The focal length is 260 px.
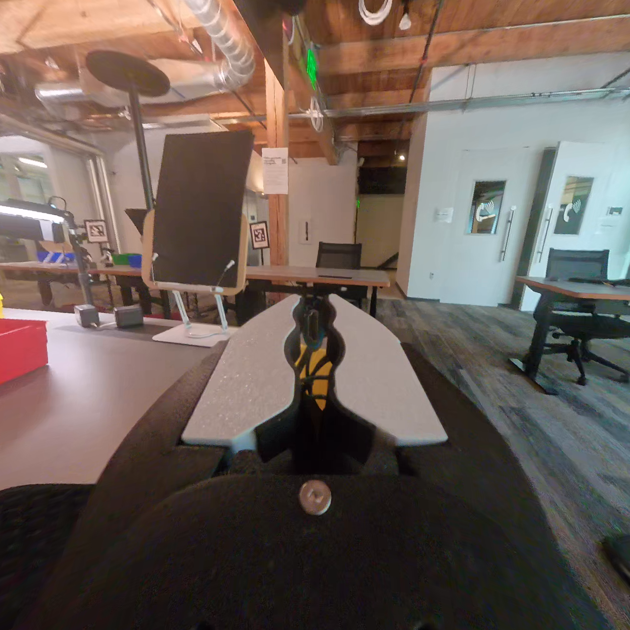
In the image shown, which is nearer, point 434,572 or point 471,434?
point 434,572

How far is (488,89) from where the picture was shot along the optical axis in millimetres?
3756

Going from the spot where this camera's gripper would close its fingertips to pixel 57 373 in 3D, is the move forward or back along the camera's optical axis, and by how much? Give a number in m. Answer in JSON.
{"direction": "forward", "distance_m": 0.433}

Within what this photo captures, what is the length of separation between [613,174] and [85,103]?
772.9 centimetres

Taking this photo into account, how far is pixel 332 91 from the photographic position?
14.833ft

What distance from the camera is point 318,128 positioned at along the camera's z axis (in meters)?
3.935

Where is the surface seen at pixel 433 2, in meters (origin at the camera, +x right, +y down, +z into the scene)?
(1.263, -3.321, 2.806)

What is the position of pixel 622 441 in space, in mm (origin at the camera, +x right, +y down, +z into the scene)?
(1694, 698, 1455)

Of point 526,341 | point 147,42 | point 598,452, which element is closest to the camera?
point 598,452

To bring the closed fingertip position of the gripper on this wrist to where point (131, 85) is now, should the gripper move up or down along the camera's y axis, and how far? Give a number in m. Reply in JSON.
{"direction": "up", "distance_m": 1.326}

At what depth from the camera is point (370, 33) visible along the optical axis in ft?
10.685

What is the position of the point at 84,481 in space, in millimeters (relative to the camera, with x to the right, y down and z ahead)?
(-287, 207, 329)

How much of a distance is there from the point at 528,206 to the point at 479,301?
1581mm

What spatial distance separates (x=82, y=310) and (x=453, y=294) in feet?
16.219

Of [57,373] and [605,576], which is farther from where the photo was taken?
[605,576]

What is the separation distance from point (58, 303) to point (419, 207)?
5.382 meters

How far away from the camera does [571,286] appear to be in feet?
5.865

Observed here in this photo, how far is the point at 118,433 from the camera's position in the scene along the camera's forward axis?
0.409m

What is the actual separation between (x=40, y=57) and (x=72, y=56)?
1.703 ft

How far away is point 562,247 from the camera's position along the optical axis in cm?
409.2

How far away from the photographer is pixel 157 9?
2311 millimetres

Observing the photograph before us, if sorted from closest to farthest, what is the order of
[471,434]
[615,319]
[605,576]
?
1. [471,434]
2. [605,576]
3. [615,319]

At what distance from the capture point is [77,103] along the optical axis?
152.62 inches

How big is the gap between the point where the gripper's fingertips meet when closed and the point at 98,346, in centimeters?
82.6

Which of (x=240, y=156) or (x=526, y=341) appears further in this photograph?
(x=526, y=341)

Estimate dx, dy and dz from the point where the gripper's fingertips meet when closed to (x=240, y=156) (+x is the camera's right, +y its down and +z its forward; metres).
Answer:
(-0.207, -0.429, 0.586)

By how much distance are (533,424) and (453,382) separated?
53.6 centimetres
